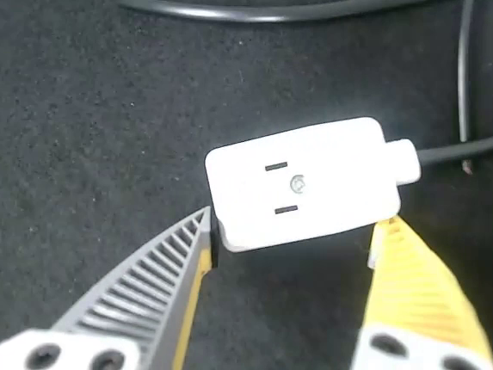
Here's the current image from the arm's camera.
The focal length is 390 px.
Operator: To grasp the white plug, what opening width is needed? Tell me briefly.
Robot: A gripper closing on the white plug needs an opening of about 33 millimetres.
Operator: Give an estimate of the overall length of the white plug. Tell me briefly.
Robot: At its longest, the white plug measures roughly 63 millimetres.
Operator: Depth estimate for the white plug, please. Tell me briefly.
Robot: Measured from the camera, the white plug is 117 millimetres away.
